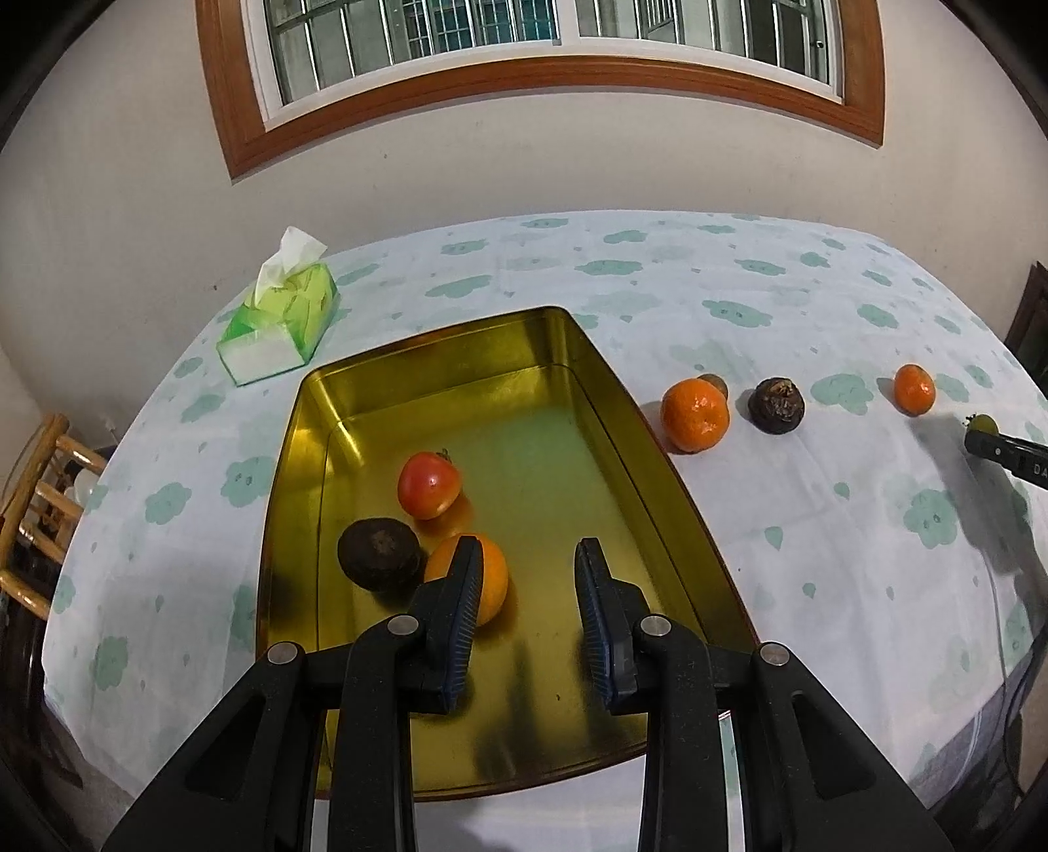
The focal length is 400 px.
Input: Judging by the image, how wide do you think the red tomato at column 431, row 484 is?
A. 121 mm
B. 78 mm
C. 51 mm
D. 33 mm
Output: D.
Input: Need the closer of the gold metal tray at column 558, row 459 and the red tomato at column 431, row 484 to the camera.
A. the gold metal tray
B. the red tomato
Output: B.
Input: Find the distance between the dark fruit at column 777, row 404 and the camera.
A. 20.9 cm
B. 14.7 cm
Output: A.
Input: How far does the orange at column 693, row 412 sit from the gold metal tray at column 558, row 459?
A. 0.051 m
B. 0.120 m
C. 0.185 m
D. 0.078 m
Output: D.
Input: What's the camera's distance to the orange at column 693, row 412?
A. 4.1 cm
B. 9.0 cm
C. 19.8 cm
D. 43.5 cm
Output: C.
